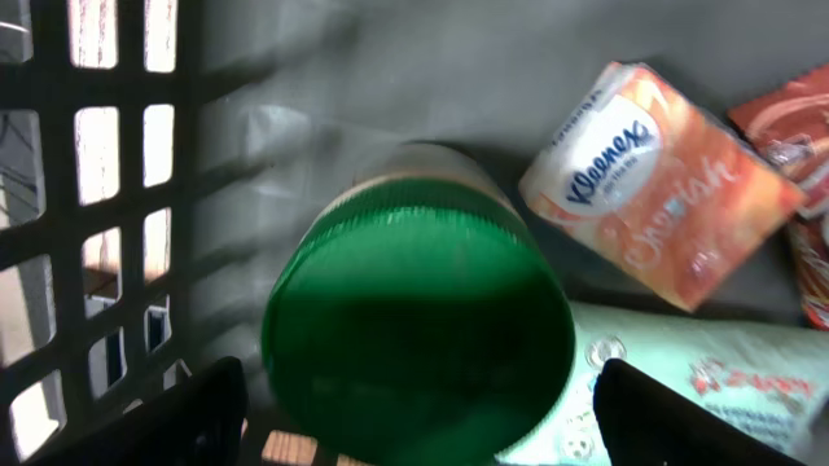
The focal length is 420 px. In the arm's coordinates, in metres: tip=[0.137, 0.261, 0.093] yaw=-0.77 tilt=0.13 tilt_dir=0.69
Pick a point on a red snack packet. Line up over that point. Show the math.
Red snack packet: pixel (781, 121)
Spot straight below the gripper: (413, 382)
Error right in the image: about 0.122 m
Error up in the image: about 0.054 m
Image right, in the arm's axes = (cos(yaw), sin(yaw)) = (cos(-0.77), sin(-0.77)) = (0.718, -0.696)
Image up, in the arm's axes = (-sin(yaw), cos(yaw)) = (0.696, 0.718)
Move = error right * image right + error up * image up = 0.122 * (0.718, -0.696) + 0.054 * (0.696, 0.718) = (0.125, -0.046) m
New position = tip + move = (0.137, 0.261) + (0.125, -0.046) = (0.262, 0.215) m
Distance to move = sqrt(0.125^2 + (-0.046)^2) = 0.133 m
Lined up already (within 0.02 m)? 0.133 >= 0.02, so no
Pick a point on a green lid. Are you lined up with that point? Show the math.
Green lid: pixel (419, 325)
Spot straight below the gripper: (413, 382)
Error right in the image: about 0.000 m
Error up in the image: about 0.018 m
Image right, in the arm's axes = (cos(yaw), sin(yaw)) = (cos(-0.77), sin(-0.77)) = (0.718, -0.696)
Image up, in the arm's axes = (-sin(yaw), cos(yaw)) = (0.696, 0.718)
Move = error right * image right + error up * image up = 0.000 * (0.718, -0.696) + 0.018 * (0.696, 0.718) = (0.013, 0.013) m
New position = tip + move = (0.137, 0.261) + (0.013, 0.013) = (0.150, 0.274) m
Distance to move = sqrt(0.013^2 + 0.013^2) = 0.018 m
Lined up (within 0.02 m)? 0.018 < 0.02, so yes
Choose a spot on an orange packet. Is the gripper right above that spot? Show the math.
Orange packet: pixel (645, 181)
Spot straight below the gripper: (413, 382)
Error right in the image: about 0.071 m
Error up in the image: about 0.036 m
Image right, in the arm's axes = (cos(yaw), sin(yaw)) = (cos(-0.77), sin(-0.77)) = (0.718, -0.696)
Image up, in the arm's axes = (-sin(yaw), cos(yaw)) = (0.696, 0.718)
Move = error right * image right + error up * image up = 0.071 * (0.718, -0.696) + 0.036 * (0.696, 0.718) = (0.076, -0.024) m
New position = tip + move = (0.137, 0.261) + (0.076, -0.024) = (0.213, 0.237) m
Distance to move = sqrt(0.076^2 + (-0.024)^2) = 0.080 m
Lined up (within 0.02 m)? 0.080 >= 0.02, so no
